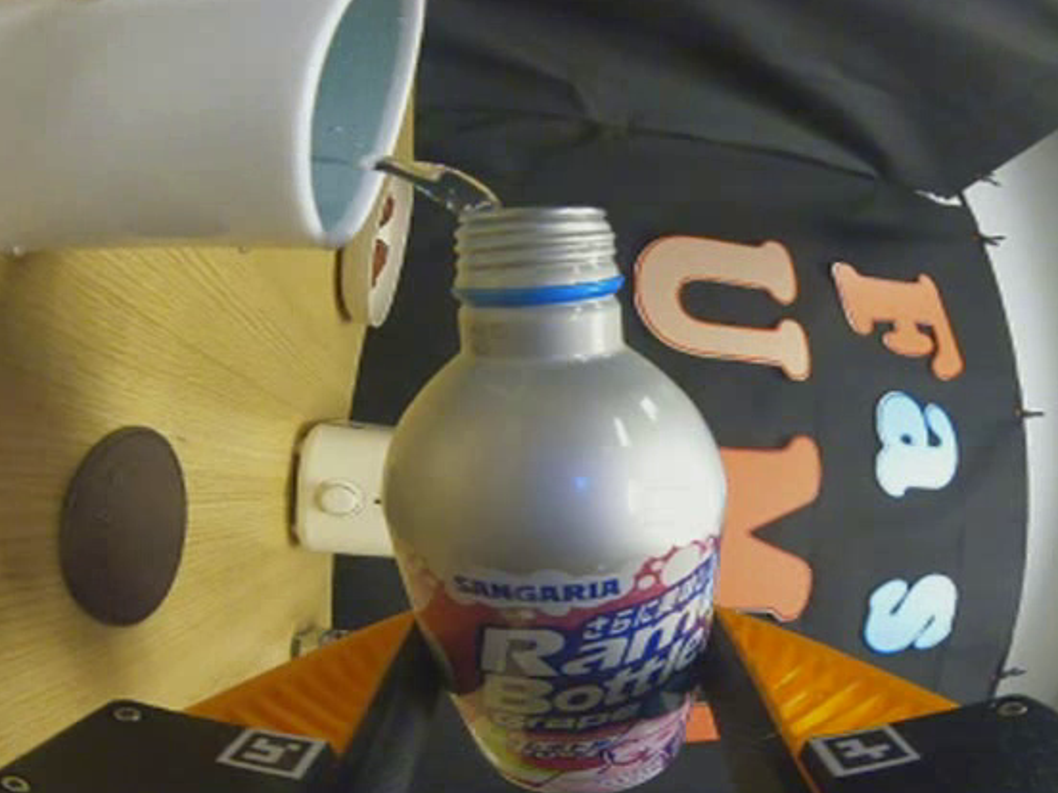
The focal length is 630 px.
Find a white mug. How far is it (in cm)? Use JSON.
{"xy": [148, 104], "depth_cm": 8.5}
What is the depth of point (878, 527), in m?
0.82
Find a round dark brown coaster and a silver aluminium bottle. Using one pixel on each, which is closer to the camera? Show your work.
Round dark brown coaster: at (123, 516), depth ≈ 18.9 cm
Silver aluminium bottle: at (549, 468), depth ≈ 9.4 cm
Depths: 9.4 < 18.9
Answer: silver aluminium bottle
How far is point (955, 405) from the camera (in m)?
0.89
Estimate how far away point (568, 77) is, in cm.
77.9
